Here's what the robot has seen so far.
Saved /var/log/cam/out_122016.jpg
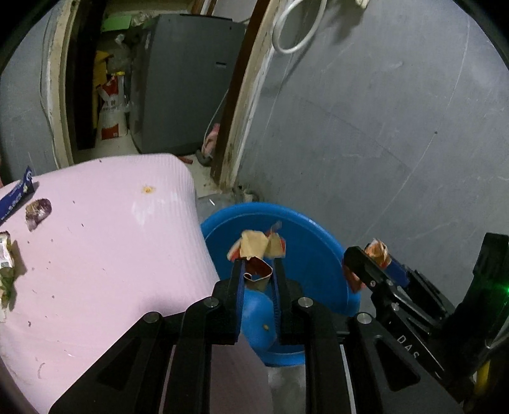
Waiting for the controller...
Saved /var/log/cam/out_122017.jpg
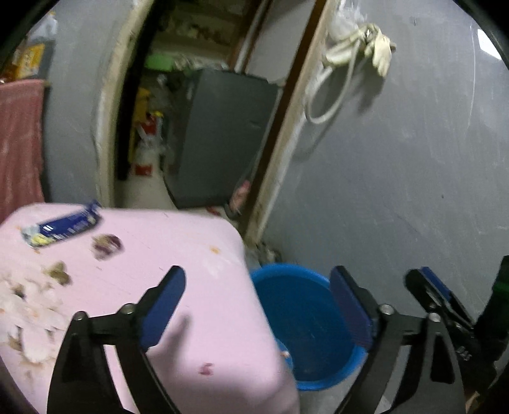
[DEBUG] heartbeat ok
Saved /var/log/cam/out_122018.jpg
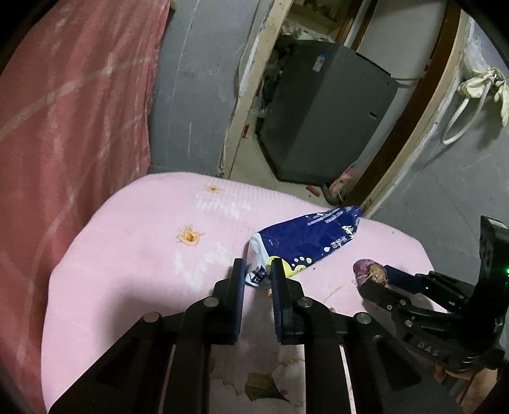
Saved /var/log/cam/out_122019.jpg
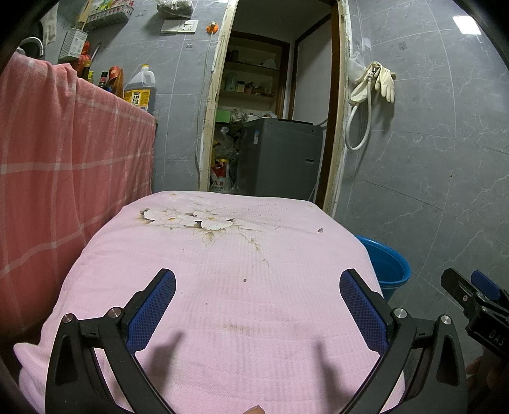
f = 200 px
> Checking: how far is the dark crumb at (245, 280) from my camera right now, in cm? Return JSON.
{"result_cm": 18.4}
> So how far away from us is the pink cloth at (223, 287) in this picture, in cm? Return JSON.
{"result_cm": 17.4}
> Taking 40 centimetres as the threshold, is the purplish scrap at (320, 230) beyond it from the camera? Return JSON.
{"result": false}
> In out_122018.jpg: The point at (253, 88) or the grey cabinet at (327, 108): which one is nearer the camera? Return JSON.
{"result": "point at (253, 88)"}
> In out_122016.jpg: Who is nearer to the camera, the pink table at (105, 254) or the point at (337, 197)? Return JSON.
{"result": "pink table at (105, 254)"}
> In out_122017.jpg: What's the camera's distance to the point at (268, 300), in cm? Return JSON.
{"result_cm": 42.1}
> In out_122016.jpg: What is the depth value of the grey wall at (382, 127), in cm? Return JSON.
{"result_cm": 43.6}
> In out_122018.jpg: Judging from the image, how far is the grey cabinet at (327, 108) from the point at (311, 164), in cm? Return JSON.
{"result_cm": 34.4}
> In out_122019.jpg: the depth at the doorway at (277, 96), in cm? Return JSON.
{"result_cm": 190.1}
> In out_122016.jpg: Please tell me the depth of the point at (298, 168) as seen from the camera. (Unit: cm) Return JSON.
{"result_cm": 73.7}
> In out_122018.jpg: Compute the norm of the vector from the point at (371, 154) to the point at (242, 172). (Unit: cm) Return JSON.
{"result_cm": 77.0}
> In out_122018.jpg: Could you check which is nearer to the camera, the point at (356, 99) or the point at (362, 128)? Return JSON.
{"result": "point at (356, 99)"}
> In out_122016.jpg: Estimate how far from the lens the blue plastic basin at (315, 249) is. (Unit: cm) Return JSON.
{"result_cm": 35.3}
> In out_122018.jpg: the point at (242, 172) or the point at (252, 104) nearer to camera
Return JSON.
{"result": "point at (252, 104)"}
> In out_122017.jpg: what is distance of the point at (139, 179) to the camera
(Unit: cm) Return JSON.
{"result_cm": 129.0}
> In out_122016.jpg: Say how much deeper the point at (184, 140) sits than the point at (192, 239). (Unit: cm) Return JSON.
{"result_cm": 86.2}
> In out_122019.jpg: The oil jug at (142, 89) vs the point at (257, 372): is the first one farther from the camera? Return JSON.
{"result": true}
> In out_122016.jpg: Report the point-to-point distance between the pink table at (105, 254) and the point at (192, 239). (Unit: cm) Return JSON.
{"result_cm": 7.5}
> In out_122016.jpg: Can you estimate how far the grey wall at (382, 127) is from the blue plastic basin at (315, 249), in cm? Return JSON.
{"result_cm": 41.3}
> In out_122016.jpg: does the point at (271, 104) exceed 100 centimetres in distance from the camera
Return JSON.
{"result": false}
